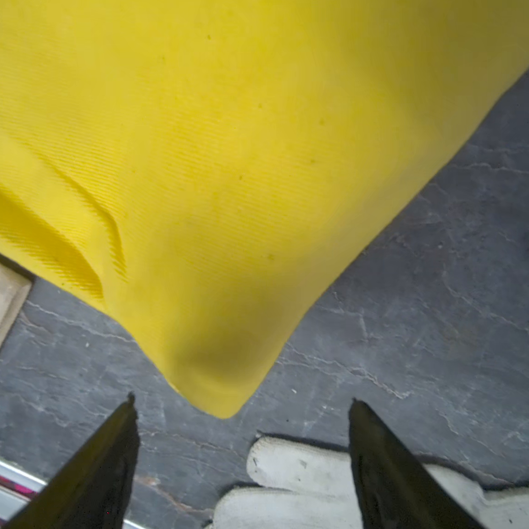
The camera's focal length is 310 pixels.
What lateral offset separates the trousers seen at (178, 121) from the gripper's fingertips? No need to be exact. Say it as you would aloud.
Left two centimetres.
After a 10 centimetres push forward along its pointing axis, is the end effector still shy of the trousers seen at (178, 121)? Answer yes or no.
No.
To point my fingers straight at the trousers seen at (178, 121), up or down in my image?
Up.
